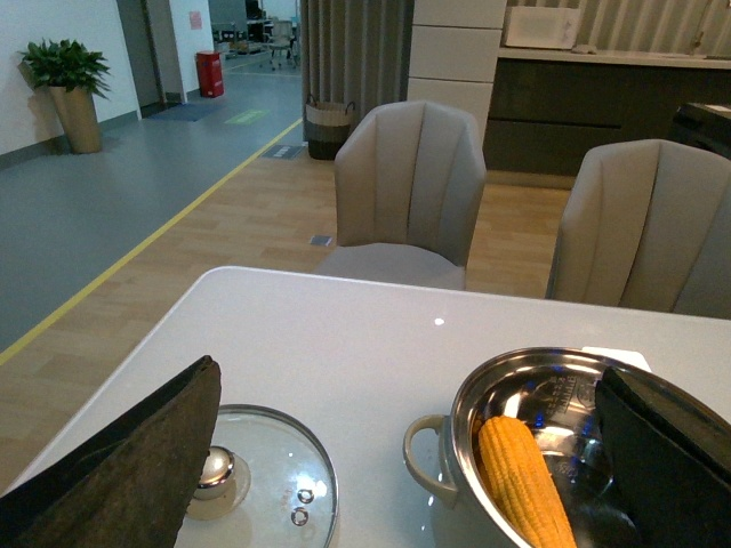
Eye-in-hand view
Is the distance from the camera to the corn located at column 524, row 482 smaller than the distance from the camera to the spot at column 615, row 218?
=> yes
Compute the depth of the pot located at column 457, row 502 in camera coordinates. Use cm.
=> The pot located at column 457, row 502 sits about 34.0 cm away.
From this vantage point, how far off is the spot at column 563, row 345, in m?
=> Looks like 0.694 m.
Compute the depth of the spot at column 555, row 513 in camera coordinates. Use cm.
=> About 33.8 cm from the camera.
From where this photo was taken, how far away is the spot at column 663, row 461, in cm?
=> Depth: 8.0 cm.
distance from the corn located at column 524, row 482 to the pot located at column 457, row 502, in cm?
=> My estimate is 6.0 cm.
